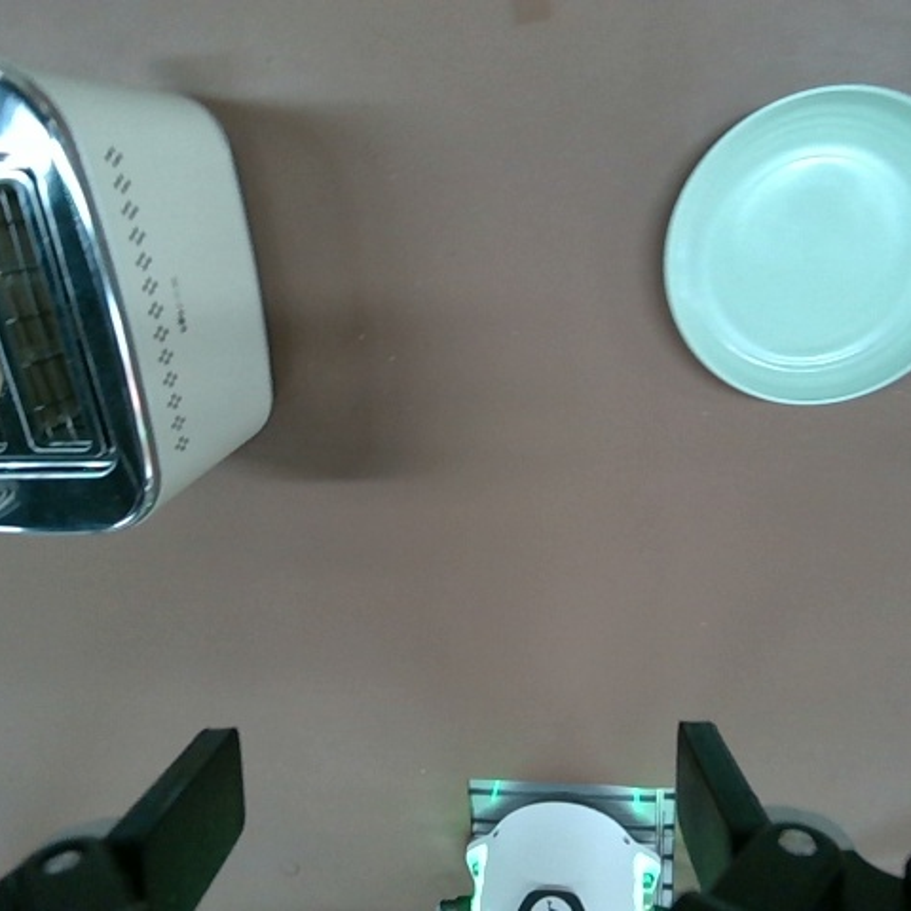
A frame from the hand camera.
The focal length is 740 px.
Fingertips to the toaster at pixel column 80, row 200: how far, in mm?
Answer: Close to 334 millimeters.
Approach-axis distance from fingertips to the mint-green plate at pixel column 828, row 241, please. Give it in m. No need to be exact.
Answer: It's 0.33 meters.
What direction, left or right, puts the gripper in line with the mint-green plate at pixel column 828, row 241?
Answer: Right for the mint-green plate at pixel column 828, row 241.
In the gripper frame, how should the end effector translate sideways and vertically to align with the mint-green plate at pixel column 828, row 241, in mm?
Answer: The gripper should go 219 millimeters right and 179 millimeters up.
